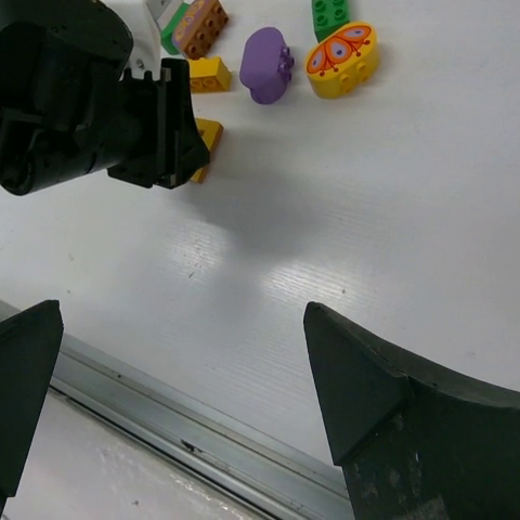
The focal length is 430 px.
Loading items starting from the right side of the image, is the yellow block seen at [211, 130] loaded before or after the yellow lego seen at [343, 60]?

after

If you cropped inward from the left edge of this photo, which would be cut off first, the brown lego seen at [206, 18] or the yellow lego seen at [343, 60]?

the brown lego

